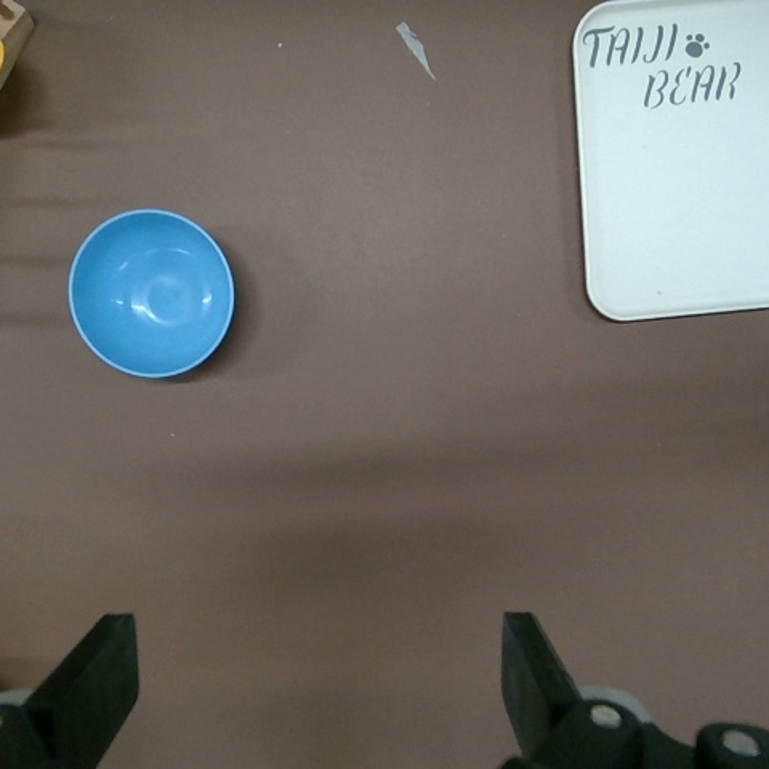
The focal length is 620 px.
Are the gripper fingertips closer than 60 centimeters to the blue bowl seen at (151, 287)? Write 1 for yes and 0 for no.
1
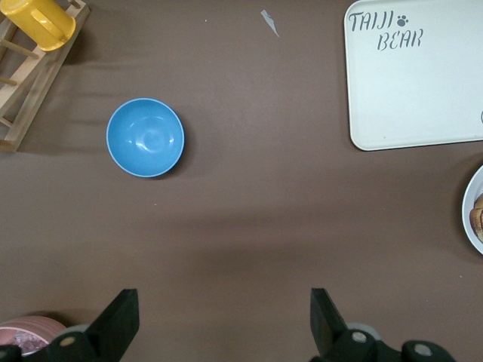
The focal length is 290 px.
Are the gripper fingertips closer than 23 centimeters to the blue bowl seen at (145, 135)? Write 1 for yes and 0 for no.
0
